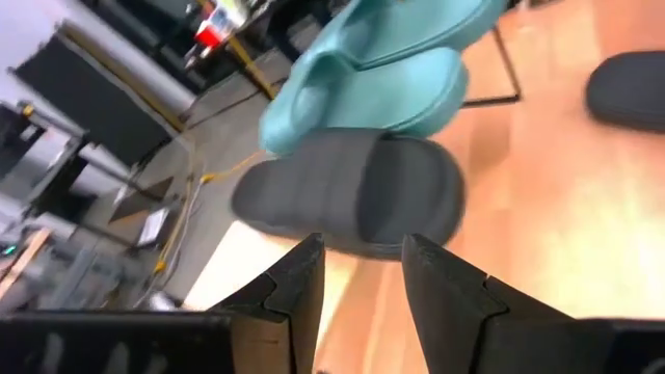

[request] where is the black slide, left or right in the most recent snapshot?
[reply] right
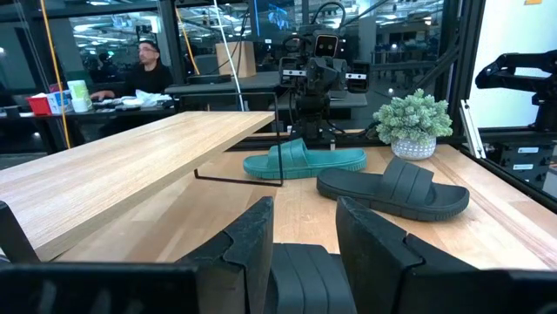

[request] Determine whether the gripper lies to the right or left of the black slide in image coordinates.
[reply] left
